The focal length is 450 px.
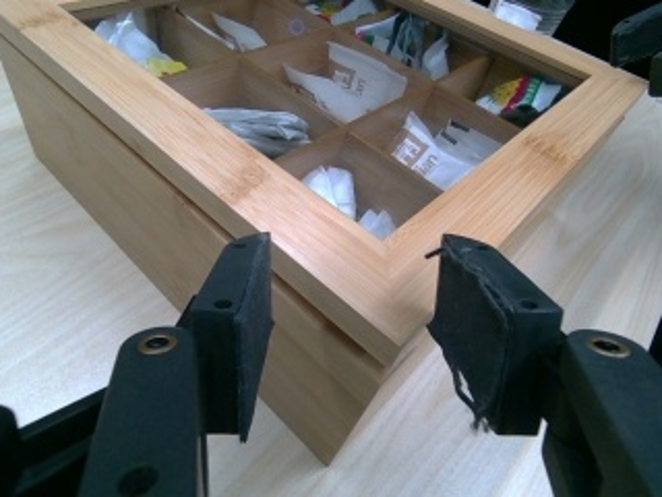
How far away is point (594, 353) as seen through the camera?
0.066 meters

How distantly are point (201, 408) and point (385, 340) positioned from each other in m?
0.056

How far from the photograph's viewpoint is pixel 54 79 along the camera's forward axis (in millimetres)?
170

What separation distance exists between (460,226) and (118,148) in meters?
0.122

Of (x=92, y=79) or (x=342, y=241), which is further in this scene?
(x=92, y=79)

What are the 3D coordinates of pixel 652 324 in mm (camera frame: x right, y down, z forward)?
(178, 42, 252)

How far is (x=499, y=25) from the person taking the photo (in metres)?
0.269

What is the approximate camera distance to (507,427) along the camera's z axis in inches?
3.07

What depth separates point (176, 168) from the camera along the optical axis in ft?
0.449

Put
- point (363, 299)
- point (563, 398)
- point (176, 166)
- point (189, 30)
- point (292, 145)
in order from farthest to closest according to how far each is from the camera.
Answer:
point (189, 30), point (292, 145), point (176, 166), point (363, 299), point (563, 398)

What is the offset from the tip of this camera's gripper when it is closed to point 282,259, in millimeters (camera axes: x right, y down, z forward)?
(-20, -4, 7)

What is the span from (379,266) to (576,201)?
0.254 m

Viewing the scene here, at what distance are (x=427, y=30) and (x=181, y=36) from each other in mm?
150

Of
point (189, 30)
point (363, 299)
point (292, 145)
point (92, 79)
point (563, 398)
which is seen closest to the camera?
point (563, 398)

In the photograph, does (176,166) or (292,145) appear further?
(292,145)

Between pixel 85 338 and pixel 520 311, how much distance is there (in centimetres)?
17.8

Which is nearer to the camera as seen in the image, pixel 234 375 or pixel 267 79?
pixel 234 375

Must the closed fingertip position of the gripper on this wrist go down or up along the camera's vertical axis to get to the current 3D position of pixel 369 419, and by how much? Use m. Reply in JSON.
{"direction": "down", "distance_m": 0.062}

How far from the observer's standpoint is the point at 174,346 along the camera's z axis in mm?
68

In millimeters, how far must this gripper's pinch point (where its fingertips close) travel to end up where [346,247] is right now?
12

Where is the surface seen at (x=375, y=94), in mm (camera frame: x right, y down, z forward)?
(23, -81, 238)

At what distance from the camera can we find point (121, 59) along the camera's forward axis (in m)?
0.169

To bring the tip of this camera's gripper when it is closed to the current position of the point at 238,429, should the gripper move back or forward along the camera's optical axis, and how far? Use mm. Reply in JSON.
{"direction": "back", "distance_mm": 36}

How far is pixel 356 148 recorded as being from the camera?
0.188 metres

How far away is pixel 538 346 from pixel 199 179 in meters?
0.099

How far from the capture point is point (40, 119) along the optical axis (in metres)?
0.211

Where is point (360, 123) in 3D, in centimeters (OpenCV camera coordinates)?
(1.3, -5.4, 19.6)
